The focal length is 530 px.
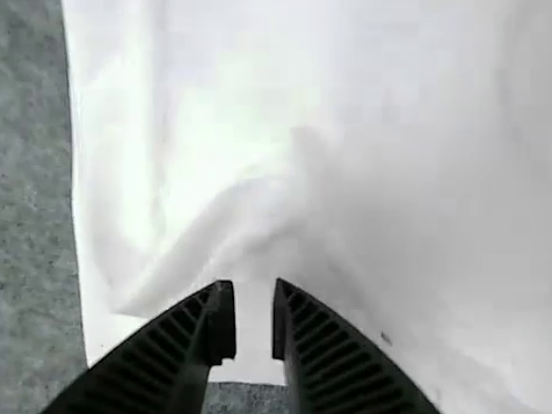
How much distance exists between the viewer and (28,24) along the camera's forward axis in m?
0.12

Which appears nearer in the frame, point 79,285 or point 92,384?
point 92,384

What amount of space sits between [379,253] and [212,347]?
2.22 inches

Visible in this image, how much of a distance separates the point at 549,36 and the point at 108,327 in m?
0.14

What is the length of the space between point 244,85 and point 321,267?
5.4 cm

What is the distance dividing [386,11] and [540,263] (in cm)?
8.3

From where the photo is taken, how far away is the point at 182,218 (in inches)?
5.61

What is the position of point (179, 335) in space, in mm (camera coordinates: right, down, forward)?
(-20, 26, 108)

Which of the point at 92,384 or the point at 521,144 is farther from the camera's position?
the point at 521,144

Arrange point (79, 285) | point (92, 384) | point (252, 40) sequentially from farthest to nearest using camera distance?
point (79, 285) → point (252, 40) → point (92, 384)

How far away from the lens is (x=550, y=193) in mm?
144

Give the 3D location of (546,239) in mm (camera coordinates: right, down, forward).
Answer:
(75, 9, 149)

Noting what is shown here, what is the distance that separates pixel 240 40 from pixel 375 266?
71 mm

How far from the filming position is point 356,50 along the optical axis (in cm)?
12.8

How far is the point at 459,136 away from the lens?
138 millimetres

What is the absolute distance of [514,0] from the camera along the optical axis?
0.412 feet

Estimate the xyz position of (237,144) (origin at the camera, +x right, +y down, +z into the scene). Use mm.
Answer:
(-10, -16, 136)

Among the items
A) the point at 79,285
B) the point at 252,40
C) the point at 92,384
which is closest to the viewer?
the point at 92,384

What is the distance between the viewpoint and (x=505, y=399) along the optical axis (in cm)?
16.3

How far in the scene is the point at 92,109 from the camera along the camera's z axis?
0.431ft

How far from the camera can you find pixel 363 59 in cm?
12.8

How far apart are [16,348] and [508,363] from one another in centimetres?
14.7
